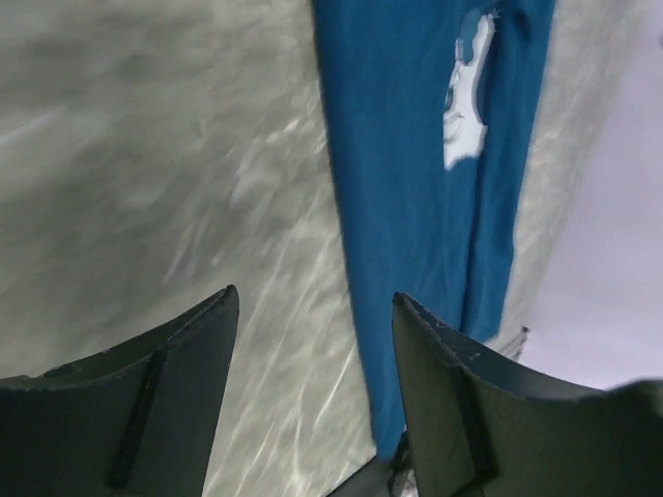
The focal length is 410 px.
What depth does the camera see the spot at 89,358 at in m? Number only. 0.08
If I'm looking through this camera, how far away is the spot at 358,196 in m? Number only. 0.22
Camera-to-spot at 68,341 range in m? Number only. 0.14
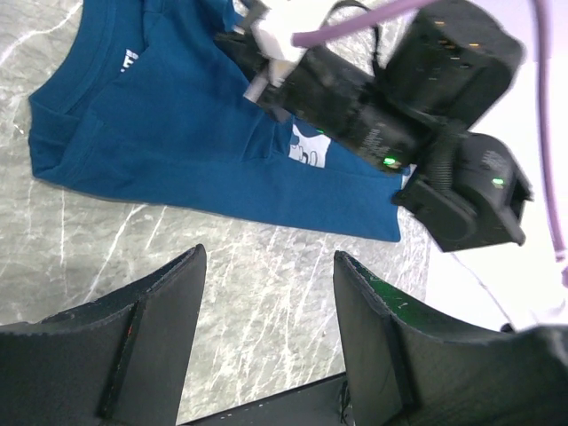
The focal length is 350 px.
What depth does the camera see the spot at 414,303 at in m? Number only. 0.09
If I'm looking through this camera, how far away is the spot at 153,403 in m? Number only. 0.09
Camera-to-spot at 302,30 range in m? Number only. 0.19
